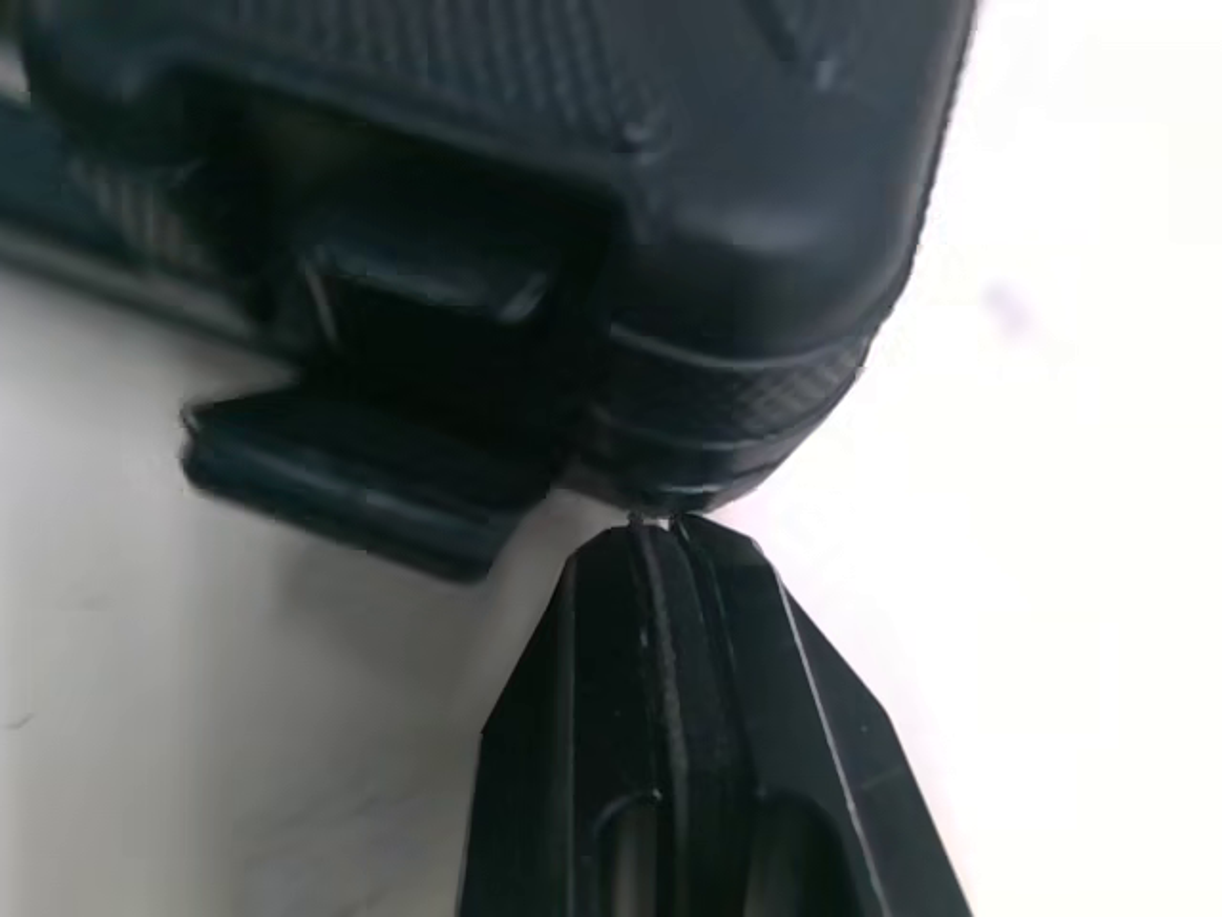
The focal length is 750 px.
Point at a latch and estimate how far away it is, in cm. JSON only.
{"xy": [365, 478], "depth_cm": 6.3}
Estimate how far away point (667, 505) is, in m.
0.076
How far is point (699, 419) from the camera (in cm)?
6.1
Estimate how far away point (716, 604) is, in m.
0.068
